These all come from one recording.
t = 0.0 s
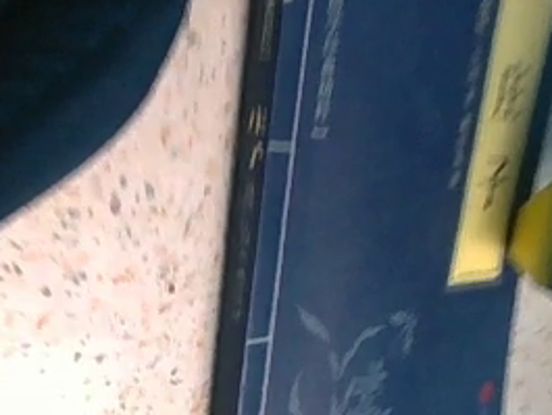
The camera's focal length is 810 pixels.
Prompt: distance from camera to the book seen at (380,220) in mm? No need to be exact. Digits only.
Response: 236

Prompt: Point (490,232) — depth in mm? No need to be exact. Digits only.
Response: 276

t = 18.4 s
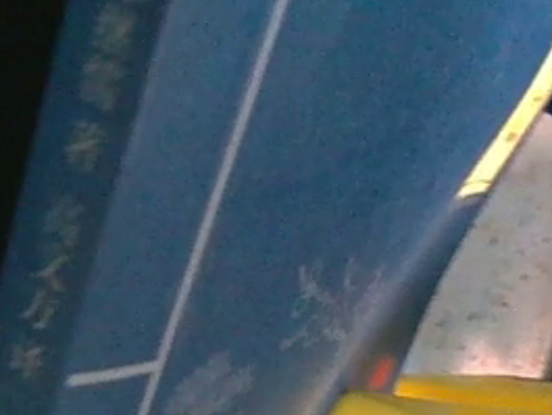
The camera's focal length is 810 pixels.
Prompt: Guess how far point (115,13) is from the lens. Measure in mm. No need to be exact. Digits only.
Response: 46

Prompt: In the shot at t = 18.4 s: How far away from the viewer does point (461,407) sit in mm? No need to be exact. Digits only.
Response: 144

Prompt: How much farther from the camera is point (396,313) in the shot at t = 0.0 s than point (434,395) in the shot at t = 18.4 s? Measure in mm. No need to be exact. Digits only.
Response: 81

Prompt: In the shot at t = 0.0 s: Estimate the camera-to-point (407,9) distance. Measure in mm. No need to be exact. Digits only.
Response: 231

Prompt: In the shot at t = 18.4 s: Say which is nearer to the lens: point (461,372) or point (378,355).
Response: point (378,355)

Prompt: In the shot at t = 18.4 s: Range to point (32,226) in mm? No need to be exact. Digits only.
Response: 49

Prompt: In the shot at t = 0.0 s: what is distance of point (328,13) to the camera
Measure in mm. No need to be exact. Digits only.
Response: 211

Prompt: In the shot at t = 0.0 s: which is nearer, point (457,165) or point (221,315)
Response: point (221,315)

